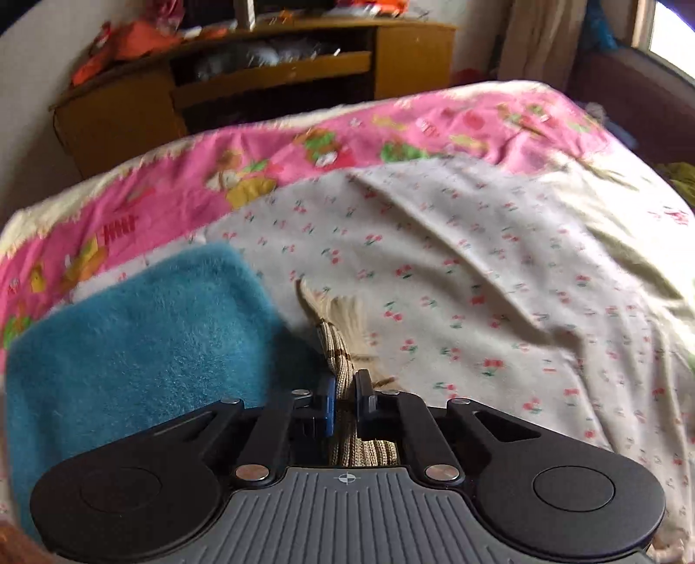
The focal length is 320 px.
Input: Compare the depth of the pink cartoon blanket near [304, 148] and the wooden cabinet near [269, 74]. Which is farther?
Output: The wooden cabinet.
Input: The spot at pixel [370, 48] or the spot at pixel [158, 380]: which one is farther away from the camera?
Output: The spot at pixel [370, 48].
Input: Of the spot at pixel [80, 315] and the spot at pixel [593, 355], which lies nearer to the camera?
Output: The spot at pixel [80, 315].
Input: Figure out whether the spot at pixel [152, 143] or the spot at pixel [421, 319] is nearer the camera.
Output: The spot at pixel [421, 319].
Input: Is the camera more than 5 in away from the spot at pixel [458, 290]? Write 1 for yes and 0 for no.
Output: 1
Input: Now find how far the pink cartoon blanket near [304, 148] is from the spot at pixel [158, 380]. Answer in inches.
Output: 14.5 in.
